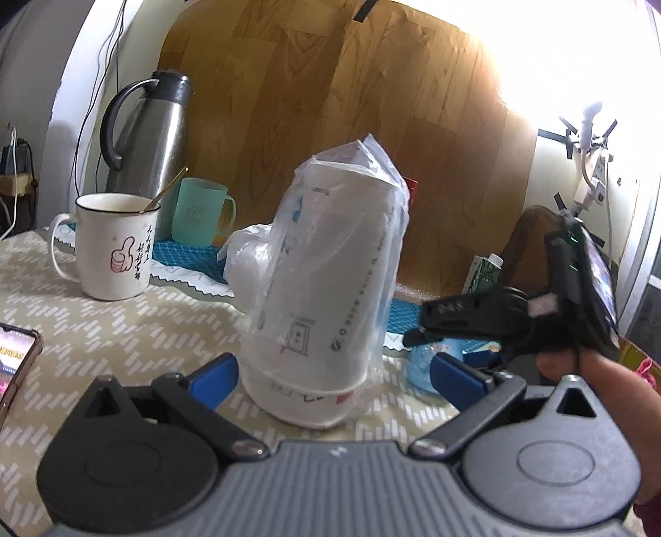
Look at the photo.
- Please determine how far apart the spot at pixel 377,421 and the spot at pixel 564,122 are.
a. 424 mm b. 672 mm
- b. 672 mm
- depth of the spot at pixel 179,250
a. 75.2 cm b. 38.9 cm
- b. 38.9 cm
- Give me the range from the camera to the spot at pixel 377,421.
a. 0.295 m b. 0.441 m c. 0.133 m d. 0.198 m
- d. 0.198 m
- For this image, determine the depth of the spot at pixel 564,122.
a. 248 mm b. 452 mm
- b. 452 mm
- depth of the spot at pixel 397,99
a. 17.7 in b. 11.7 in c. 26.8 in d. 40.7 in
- a. 17.7 in
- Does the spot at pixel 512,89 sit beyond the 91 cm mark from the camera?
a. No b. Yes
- a. No
